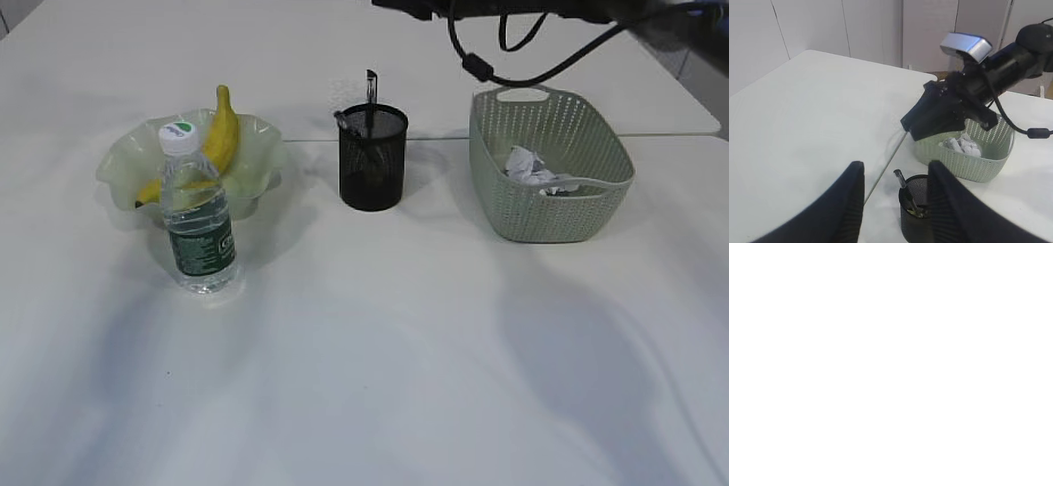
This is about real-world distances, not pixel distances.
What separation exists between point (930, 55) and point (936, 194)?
2042 millimetres

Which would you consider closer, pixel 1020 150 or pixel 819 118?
pixel 1020 150

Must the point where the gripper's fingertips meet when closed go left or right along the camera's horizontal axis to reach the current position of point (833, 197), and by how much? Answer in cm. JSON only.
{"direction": "left", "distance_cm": 2.2}

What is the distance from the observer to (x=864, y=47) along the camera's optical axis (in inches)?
60.43

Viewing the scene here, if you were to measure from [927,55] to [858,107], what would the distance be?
4.666ft

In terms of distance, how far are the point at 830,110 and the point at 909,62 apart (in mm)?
1466

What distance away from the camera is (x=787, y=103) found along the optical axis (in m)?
0.80

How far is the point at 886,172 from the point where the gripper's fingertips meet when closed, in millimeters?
470

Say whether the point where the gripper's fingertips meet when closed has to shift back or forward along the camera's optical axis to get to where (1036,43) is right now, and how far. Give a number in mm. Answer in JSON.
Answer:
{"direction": "forward", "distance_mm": 258}

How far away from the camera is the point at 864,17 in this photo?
1436 millimetres

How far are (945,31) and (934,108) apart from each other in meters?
1.67

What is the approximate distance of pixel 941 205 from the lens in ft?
0.30

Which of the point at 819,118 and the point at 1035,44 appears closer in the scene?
the point at 1035,44

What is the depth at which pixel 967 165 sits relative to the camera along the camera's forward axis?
0.51 m

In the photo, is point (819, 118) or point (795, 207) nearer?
point (795, 207)

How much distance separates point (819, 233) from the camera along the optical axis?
2.53 inches

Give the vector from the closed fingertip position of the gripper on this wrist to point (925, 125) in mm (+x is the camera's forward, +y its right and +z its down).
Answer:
(269, 51, -13)

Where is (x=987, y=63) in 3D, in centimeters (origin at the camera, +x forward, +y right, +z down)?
(38.8, 14.9, -7.6)

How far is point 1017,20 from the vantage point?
156.5 centimetres

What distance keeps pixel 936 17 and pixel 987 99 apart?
5.330 ft

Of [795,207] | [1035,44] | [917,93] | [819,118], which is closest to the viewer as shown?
[1035,44]

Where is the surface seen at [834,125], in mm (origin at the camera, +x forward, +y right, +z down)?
(712, -163, 35)

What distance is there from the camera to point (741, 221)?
1.633 feet

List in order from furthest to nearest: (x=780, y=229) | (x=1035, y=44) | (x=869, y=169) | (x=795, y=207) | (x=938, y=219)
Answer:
(x=869, y=169) > (x=795, y=207) > (x=1035, y=44) > (x=938, y=219) > (x=780, y=229)

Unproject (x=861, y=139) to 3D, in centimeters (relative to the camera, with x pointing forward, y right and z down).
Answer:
(66.4, -7.9, 7.0)

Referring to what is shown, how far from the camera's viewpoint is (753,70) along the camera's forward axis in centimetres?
89.1

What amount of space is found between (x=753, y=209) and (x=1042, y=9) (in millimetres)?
1743
